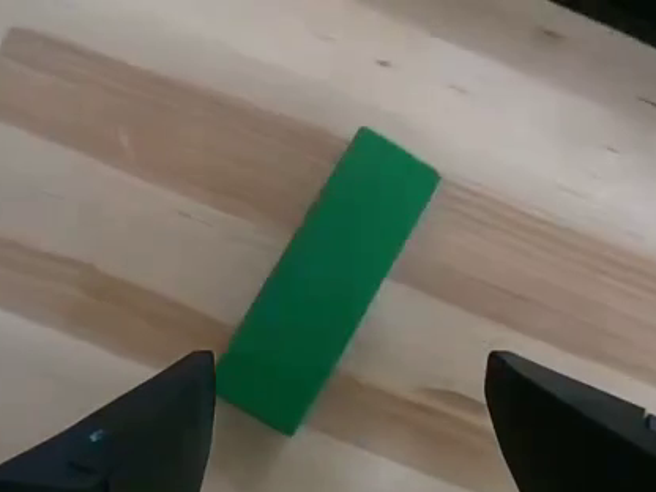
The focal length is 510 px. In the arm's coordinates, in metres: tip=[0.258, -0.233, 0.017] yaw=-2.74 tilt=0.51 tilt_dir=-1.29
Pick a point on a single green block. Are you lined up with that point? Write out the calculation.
Single green block: at (328, 305)
Spot straight below the gripper: (346, 369)
Error right in the image ≈ -0.006 m
Error up in the image ≈ 0.016 m
Image right, in the arm's axes = (cos(yaw), sin(yaw)) = (cos(-2.74), sin(-2.74)) = (-0.920, -0.391)
Image up, in the arm's axes = (-sin(yaw), cos(yaw)) = (0.391, -0.920)
Move = error right × image right + error up × image up = -0.006 × (-0.920, -0.391) + 0.016 × (0.391, -0.920) = (0.012, -0.012) m
Goal = tip + move = (0.258, -0.233) + (0.012, -0.012) = (0.270, -0.245) m
Distance to move = √(0.012² + (-0.012)²) = 0.017 m
Lined up (within 0.02 m)? 0.017 < 0.02, so yes
